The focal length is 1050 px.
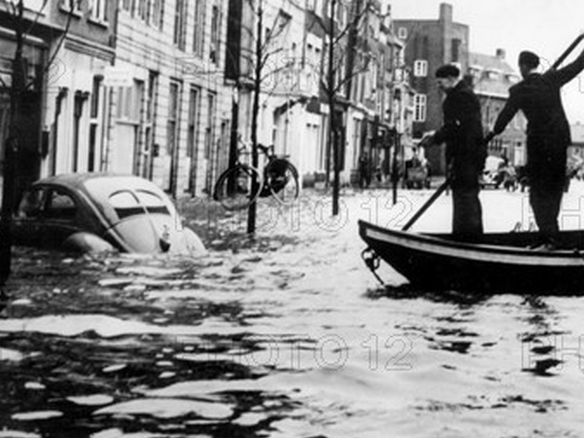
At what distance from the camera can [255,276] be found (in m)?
12.3

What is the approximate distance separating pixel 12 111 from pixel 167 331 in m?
3.47

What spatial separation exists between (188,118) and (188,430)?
27564mm

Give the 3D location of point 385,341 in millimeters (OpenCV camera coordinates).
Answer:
(748, 979, 8453)

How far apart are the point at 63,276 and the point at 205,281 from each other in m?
1.48

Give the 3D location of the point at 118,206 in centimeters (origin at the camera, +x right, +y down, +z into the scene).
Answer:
(-206, -15, 1269)

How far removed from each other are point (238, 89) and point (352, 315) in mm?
27985

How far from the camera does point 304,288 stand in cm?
1166

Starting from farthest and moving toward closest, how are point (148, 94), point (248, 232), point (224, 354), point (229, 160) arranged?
point (229, 160), point (148, 94), point (248, 232), point (224, 354)

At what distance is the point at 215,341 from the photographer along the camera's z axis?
795cm

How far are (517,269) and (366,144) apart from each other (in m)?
58.2

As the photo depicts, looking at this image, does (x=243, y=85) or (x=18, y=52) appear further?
(x=243, y=85)

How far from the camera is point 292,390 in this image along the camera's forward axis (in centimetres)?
646

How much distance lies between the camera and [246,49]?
1487 inches

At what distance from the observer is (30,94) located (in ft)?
67.4

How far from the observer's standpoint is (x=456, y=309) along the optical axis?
34.1 ft

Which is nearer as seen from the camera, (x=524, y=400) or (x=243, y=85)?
(x=524, y=400)

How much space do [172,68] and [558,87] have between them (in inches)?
789

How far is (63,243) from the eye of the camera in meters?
12.6

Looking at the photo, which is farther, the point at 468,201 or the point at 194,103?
the point at 194,103

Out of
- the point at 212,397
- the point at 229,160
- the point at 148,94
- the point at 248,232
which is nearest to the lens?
the point at 212,397

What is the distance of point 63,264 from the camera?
469 inches

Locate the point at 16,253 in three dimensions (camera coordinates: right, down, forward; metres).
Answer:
(-3.20, 0.40, 12.50)
